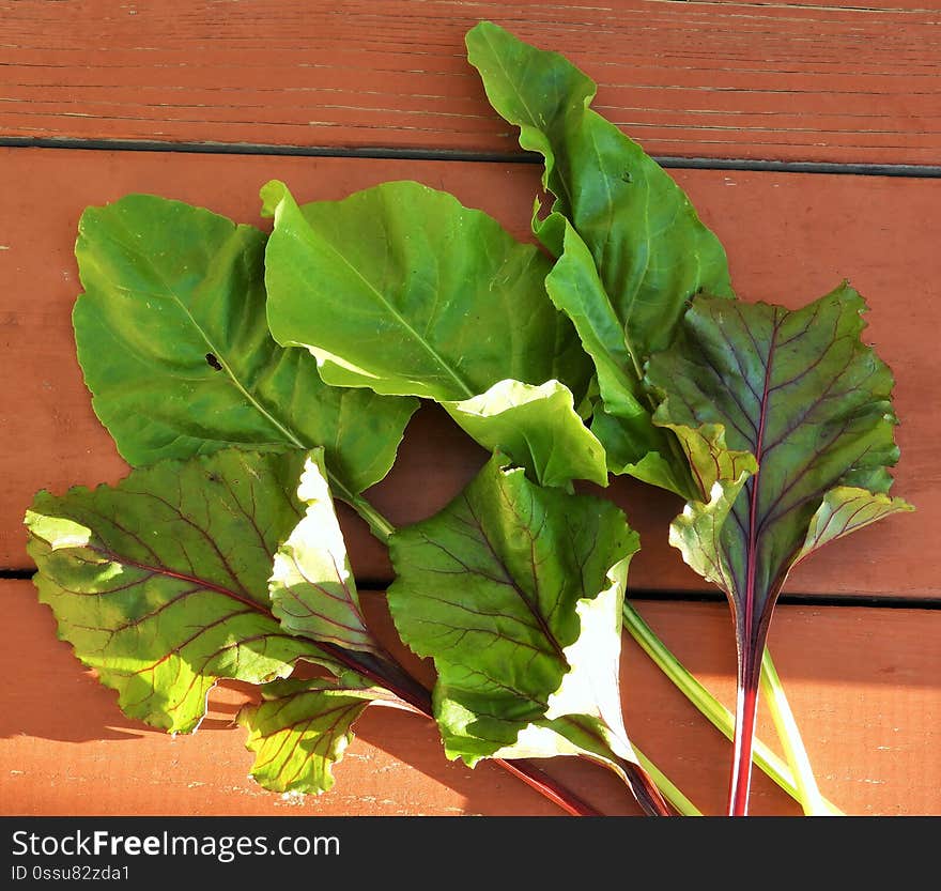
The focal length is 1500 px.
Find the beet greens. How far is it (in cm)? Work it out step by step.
Location: (520, 375)
Endpoints: (32, 504), (885, 401)
Size in the image = sqrt((885 - 32)**2 + (504 - 401)**2) = 859 px
Real size ~ 29.6 cm
Depth = focal length * real size / size in the image = 1500 * 29.6 / 859 = 51.7 cm
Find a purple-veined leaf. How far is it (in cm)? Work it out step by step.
Location: (775, 456)
Endpoints: (737, 811), (788, 310)
Size in the image = sqrt((788 - 737)**2 + (811 - 310)**2) = 504 px
Real size ~ 17.3 cm
Depth = focal length * real size / size in the image = 1500 * 17.3 / 504 = 51.5 cm
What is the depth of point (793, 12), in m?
0.572
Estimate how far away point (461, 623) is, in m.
0.505
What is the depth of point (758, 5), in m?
0.573
